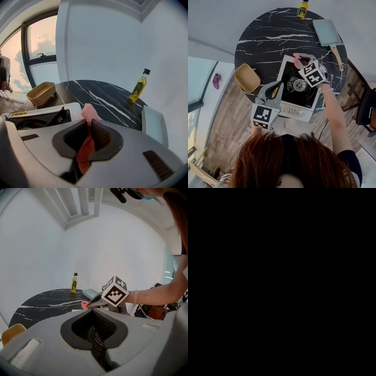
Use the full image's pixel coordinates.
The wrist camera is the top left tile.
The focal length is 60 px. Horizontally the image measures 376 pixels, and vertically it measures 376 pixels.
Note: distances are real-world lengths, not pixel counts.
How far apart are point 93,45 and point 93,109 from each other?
2.300 feet

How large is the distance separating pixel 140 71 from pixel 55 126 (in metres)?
0.92

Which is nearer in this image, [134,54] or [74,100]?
[74,100]

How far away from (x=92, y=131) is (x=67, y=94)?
0.27 meters

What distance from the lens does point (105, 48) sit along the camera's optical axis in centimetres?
53.4

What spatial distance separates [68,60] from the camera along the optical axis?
1.889ft

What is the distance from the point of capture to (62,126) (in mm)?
66

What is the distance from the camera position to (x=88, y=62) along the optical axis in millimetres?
621

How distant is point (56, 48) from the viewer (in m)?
0.43

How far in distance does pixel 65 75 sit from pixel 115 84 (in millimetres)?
732

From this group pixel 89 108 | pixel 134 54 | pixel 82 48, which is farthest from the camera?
pixel 134 54

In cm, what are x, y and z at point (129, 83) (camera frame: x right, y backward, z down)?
(58.0, -80.7, -17.2)

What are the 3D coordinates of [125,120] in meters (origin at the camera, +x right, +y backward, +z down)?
(0.139, -0.215, 0.117)

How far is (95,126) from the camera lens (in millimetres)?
88

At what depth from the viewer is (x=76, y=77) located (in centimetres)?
71.4

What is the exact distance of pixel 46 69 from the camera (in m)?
0.78

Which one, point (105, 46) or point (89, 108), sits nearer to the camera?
point (89, 108)

